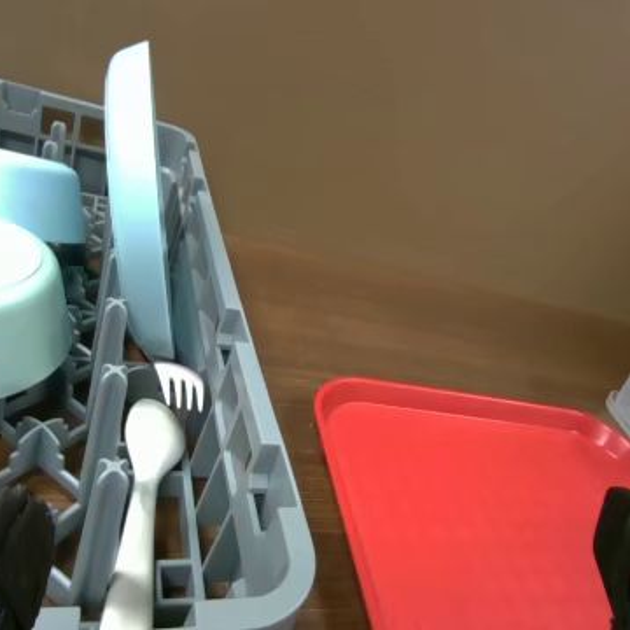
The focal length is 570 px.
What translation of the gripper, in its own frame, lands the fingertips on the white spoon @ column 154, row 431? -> The hand-frame displacement from the fingertips to the white spoon @ column 154, row 431 is 86 millimetres left, 107 millimetres down and 162 millimetres forward.
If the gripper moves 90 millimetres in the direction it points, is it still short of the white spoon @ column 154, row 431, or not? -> Yes.
